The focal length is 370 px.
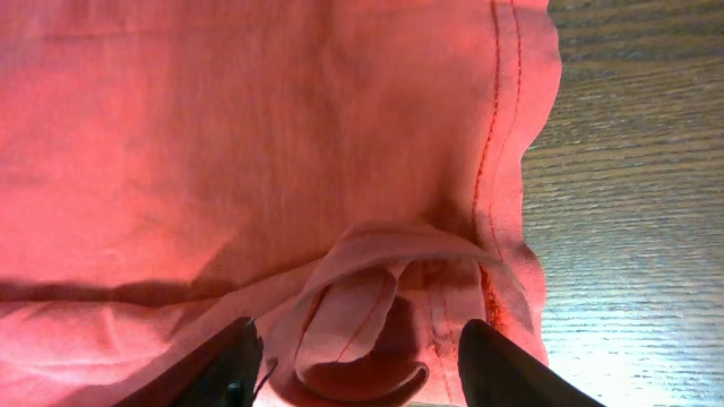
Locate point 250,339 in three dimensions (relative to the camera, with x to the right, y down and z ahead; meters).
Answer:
(-0.027, 0.034, 0.090)

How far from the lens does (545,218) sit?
4.92 inches

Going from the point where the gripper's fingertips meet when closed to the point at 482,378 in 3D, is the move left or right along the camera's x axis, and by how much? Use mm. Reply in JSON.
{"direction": "right", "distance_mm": 27}

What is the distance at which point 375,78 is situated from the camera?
131 mm

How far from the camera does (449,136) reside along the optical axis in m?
0.124

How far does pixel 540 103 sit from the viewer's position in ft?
0.392

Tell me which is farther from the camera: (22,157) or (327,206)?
(22,157)

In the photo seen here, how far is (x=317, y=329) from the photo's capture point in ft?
0.397

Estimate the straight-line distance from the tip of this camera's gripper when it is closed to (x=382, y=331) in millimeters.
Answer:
36

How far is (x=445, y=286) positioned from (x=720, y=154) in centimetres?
9.3

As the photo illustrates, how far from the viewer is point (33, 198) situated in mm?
177

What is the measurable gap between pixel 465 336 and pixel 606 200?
0.070 meters

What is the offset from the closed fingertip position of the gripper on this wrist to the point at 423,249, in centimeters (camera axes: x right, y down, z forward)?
(2.0, -2.1, 1.6)

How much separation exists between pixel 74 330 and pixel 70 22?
140 mm

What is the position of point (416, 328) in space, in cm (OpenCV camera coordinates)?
(2.0, 4.4, 12.7)

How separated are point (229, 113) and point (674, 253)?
165 millimetres

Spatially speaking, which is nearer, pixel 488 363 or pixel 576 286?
pixel 488 363

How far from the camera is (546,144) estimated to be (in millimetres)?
123

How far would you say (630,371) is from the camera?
0.123 metres

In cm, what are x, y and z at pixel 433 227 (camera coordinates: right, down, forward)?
(2.6, 0.9, 12.5)

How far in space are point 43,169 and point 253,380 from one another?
161 millimetres

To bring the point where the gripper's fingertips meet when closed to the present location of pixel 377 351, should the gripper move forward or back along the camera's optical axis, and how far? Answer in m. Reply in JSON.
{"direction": "forward", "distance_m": 0.036}

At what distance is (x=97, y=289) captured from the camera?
0.174 m

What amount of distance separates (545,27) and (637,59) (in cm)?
3.0

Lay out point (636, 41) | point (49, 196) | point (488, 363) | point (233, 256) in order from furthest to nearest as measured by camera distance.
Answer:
1. point (49, 196)
2. point (233, 256)
3. point (636, 41)
4. point (488, 363)

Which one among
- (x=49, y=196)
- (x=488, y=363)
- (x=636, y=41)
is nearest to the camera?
(x=488, y=363)
